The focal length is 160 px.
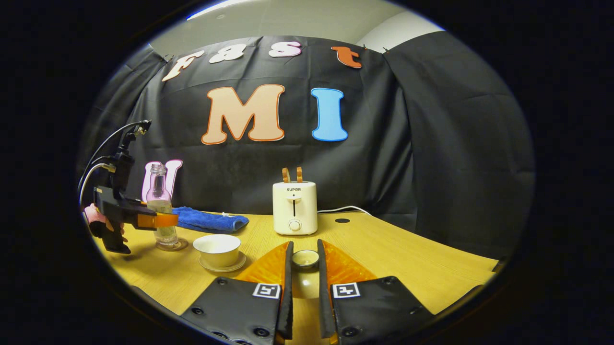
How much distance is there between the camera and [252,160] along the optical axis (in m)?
0.650

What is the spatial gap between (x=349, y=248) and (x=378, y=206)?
1.432 ft

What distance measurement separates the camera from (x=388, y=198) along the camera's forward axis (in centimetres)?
67.0

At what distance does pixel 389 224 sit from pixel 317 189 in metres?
0.346

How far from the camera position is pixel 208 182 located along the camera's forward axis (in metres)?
0.621

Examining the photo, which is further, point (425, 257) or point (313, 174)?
point (313, 174)

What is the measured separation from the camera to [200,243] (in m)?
0.208

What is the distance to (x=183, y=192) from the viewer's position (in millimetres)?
588

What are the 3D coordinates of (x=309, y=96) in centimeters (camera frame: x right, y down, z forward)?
(0.9, -44.5, 66.8)

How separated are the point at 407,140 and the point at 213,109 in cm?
96.7

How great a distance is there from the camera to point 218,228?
38.2 cm

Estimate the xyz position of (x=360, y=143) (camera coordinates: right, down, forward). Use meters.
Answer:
(0.239, -0.171, 0.666)

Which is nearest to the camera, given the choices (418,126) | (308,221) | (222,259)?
(222,259)

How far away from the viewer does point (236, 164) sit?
0.642m

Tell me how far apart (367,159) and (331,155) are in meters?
0.167

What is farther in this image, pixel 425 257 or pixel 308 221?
pixel 308 221

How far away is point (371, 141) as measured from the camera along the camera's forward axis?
2.165 ft

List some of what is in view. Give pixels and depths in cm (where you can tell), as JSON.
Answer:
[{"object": "small white teacup lid", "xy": [305, 258]}, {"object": "round cork coaster", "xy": [169, 246]}, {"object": "open white teacup", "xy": [217, 249], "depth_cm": 22.1}]
